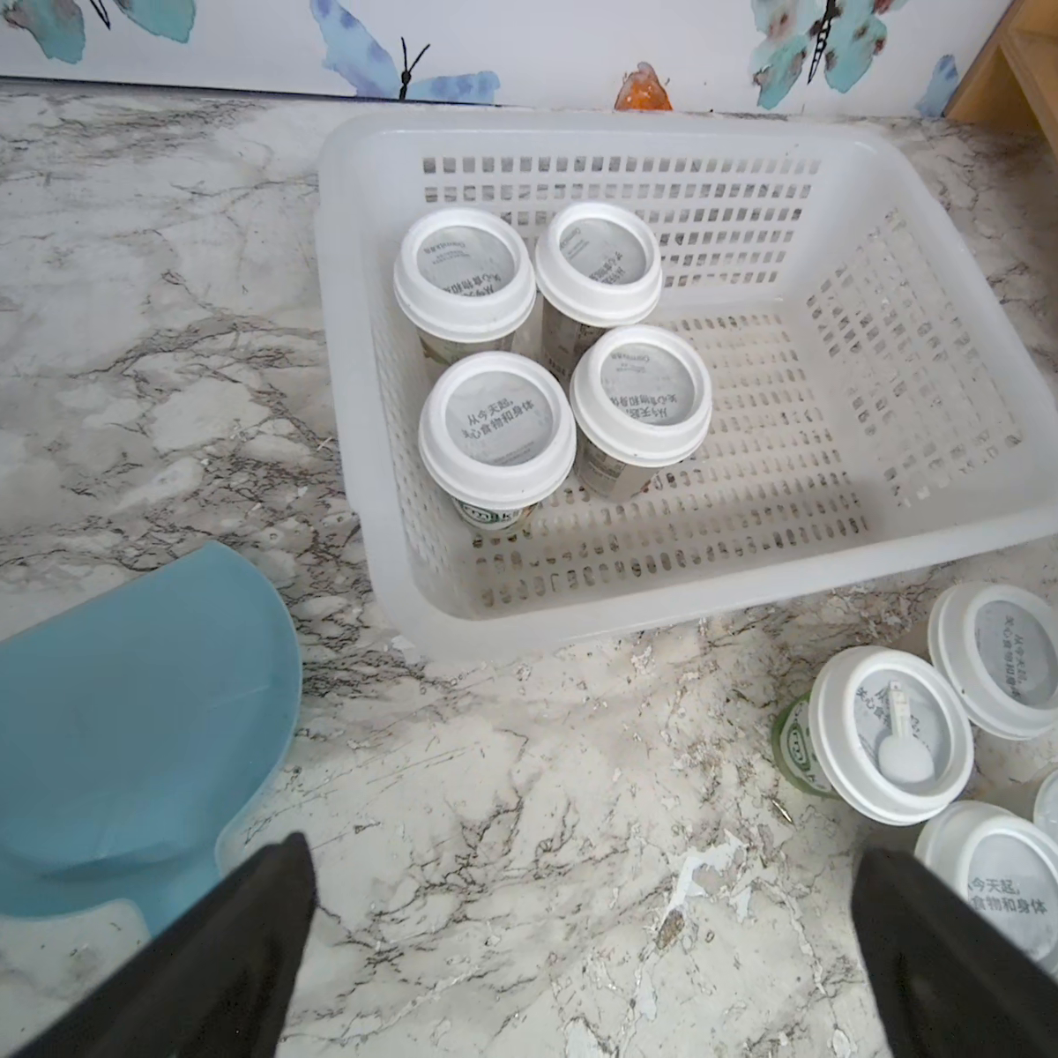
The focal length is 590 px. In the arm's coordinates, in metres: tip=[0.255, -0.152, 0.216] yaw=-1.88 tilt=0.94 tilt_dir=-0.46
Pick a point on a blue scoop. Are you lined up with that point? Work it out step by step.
Blue scoop: at (92, 733)
Spot straight below the gripper: (493, 856)
Offset right in the picture ≈ -0.178 m
Offset up in the picture ≈ 0.045 m
Picture right, in the arm's axes = (cos(yaw), sin(yaw)) = (cos(-1.88), sin(-1.88)) = (-0.304, -0.953)
Picture up, in the arm's axes = (-sin(yaw), cos(yaw)) = (0.953, -0.304)
Move = offset right · picture right + offset up · picture up = -0.178 · (-0.304, -0.953) + 0.045 · (0.953, -0.304) = (0.097, 0.156) m
Goal = tip + move = (0.255, -0.152) + (0.097, 0.156) = (0.352, 0.004) m
Distance to move = √(0.097² + 0.156²) = 0.184 m
Lined up (within 0.02 m)? 0.184 ≥ 0.02, so no
